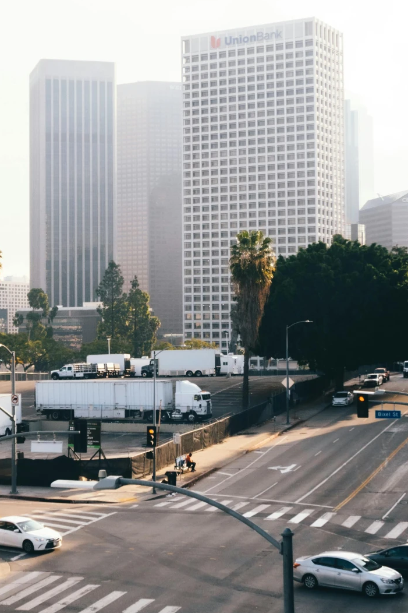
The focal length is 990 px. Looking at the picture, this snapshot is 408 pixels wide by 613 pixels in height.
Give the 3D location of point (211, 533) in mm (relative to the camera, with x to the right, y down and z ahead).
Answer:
(333, 10826, 47030)

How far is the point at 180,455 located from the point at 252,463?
5.24 metres

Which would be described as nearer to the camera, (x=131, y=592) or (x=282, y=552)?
(x=282, y=552)

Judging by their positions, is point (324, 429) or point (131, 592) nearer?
point (131, 592)

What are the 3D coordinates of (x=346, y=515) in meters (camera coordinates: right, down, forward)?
(7.21, 10.64, 50.71)

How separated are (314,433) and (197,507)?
24278mm

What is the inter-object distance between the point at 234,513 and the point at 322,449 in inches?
2000

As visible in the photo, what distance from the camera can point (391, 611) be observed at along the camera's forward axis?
114ft

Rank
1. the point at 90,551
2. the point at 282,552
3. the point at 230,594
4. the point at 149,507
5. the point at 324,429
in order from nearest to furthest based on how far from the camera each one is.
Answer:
the point at 282,552 < the point at 230,594 < the point at 90,551 < the point at 149,507 < the point at 324,429

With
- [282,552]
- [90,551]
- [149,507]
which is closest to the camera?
[282,552]

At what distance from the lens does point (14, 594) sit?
36.8 meters

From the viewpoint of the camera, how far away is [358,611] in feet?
114

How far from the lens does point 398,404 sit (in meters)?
71.5

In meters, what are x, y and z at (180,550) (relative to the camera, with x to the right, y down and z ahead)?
(-1.05, 10.84, 43.64)

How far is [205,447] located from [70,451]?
12282mm

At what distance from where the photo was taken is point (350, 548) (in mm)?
43623

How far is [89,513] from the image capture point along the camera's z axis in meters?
53.9

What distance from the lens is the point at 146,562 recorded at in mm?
41499

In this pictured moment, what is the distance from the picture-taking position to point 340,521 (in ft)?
161

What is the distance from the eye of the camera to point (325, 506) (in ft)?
173

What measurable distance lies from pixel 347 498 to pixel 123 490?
561 inches

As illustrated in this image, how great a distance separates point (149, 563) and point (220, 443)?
34.3 meters
